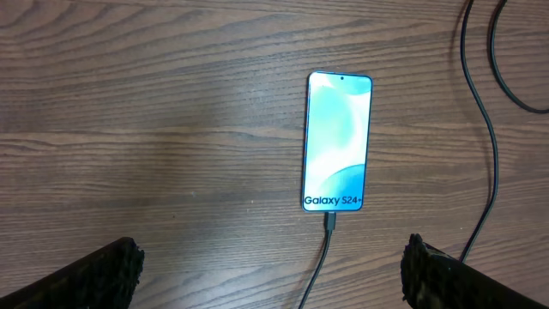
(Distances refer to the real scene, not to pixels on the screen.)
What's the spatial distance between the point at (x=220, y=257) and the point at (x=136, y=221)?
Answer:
9.8cm.
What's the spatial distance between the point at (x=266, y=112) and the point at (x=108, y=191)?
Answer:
18.5cm.
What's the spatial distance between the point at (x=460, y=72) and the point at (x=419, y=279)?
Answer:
34.9cm.
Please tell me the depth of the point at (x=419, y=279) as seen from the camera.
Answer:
8.8cm.
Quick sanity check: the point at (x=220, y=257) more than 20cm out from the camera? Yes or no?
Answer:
Yes.
